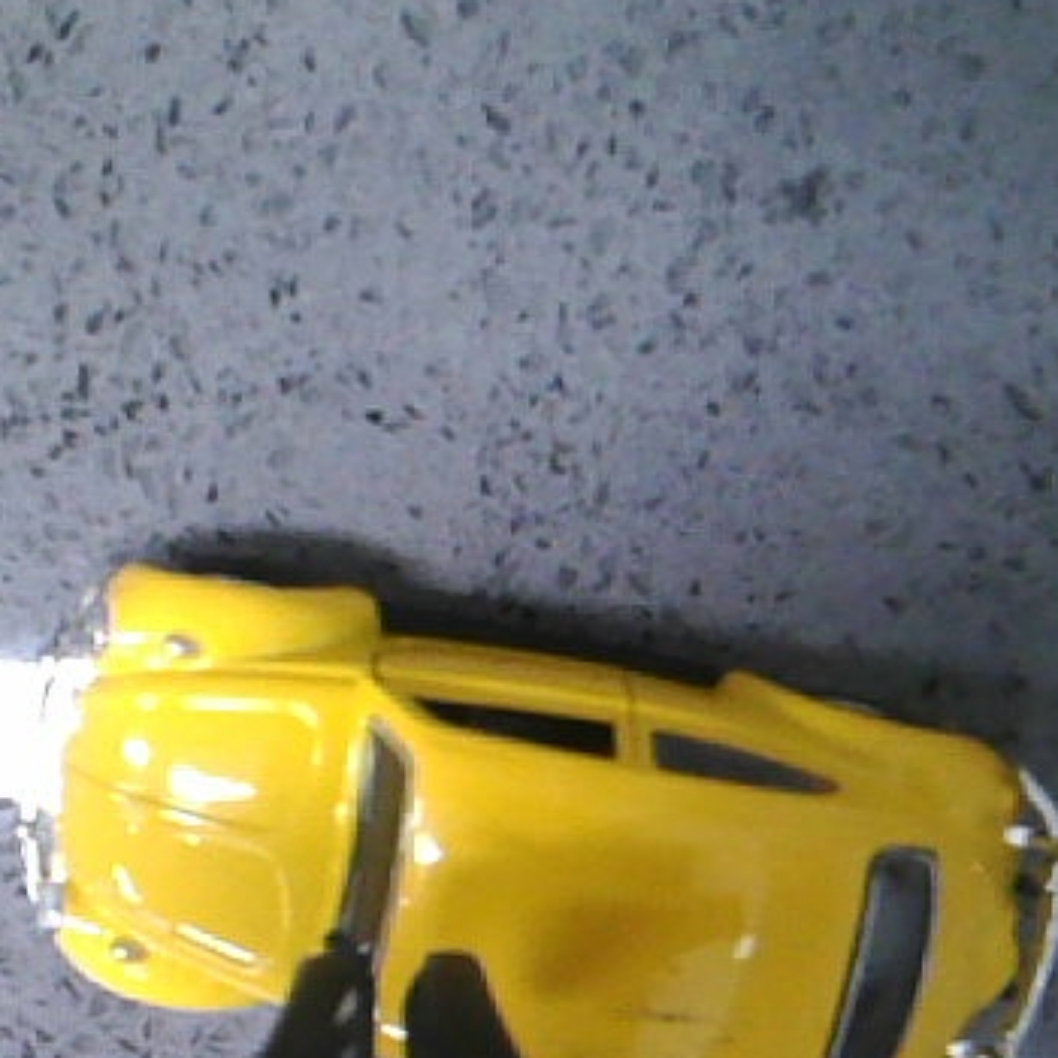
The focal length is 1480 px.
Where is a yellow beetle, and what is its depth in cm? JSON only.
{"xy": [745, 902], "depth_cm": 13.6}
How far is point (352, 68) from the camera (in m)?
0.164
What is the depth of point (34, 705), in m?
0.175
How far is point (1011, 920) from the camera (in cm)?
15.1
